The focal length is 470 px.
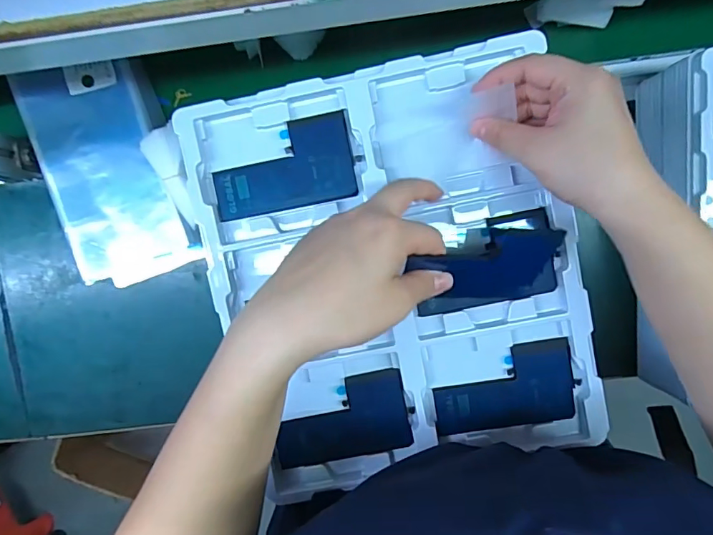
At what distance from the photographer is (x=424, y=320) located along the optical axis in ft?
1.193

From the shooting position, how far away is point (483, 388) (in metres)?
0.371

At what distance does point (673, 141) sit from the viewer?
43.3cm

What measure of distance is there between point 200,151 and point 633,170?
0.965 feet

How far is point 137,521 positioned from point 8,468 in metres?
1.271

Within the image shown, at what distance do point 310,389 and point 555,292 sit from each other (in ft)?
0.681

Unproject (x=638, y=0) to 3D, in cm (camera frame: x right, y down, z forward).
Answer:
(24.9, -23.6, 41.1)

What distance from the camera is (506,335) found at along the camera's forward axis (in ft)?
1.196

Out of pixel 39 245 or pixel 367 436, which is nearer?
pixel 367 436

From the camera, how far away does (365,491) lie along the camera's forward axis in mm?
250

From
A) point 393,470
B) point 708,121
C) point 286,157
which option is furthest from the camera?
point 708,121

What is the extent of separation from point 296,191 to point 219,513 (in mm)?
222

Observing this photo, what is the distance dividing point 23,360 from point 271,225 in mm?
390

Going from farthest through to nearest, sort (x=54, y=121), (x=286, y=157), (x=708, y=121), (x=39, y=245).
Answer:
(x=39, y=245) > (x=54, y=121) > (x=708, y=121) > (x=286, y=157)

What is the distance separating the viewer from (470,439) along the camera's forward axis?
37.1 centimetres

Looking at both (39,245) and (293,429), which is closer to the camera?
(293,429)

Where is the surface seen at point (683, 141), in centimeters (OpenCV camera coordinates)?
(29.6, -11.4, 42.1)

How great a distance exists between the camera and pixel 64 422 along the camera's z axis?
546 mm

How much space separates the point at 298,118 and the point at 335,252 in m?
0.148

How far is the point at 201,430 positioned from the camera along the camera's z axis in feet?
0.814

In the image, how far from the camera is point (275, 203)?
360 mm

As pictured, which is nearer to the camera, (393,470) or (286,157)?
(393,470)

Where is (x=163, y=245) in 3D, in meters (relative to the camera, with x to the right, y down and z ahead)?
(-0.203, -0.023, 0.490)
